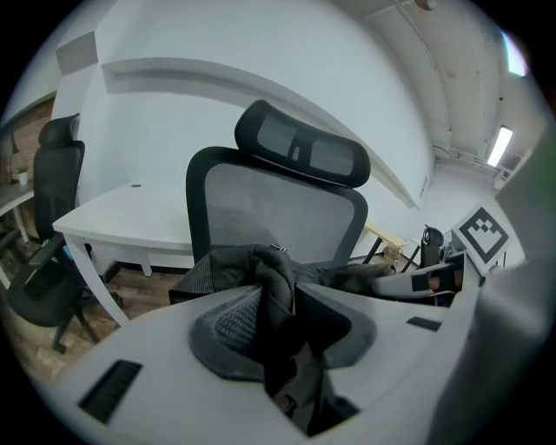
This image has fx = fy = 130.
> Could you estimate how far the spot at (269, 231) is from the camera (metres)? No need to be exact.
0.34 metres.
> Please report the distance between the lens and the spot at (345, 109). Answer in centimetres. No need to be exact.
70 centimetres.
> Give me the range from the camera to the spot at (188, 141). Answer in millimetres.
583 millimetres.
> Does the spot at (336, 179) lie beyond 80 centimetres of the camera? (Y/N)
N.
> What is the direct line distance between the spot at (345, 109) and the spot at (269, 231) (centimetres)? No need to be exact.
102 centimetres.
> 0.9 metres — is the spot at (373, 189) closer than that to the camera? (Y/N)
N.
